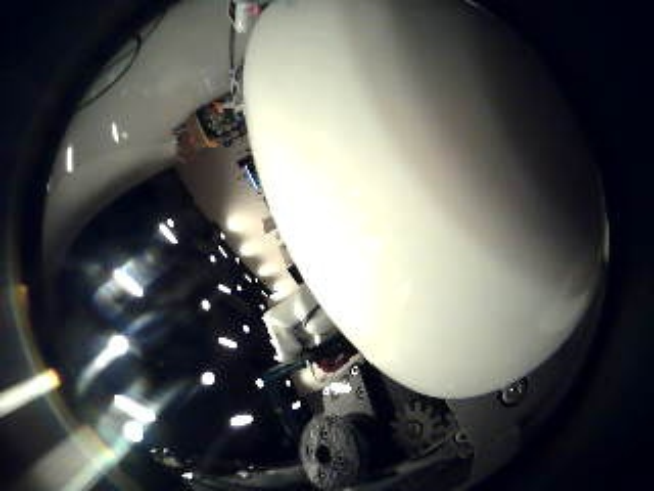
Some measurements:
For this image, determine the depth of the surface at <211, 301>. 3.32 m
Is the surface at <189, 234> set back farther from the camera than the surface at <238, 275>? Nope
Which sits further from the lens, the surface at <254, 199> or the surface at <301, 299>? The surface at <254, 199>
